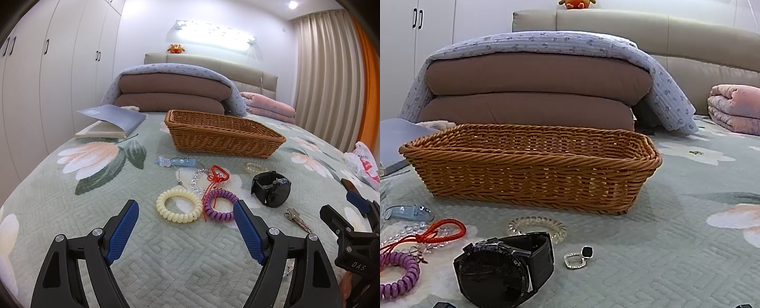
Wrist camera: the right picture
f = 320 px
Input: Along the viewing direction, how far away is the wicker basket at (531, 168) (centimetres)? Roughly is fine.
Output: 30 centimetres
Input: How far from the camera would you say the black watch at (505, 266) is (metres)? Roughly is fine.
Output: 0.17 metres
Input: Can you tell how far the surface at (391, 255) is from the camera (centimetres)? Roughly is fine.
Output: 21 centimetres
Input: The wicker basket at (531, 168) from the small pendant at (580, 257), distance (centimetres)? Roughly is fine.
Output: 10 centimetres
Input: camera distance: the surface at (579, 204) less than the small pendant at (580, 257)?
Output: No
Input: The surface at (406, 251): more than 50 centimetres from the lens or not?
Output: No
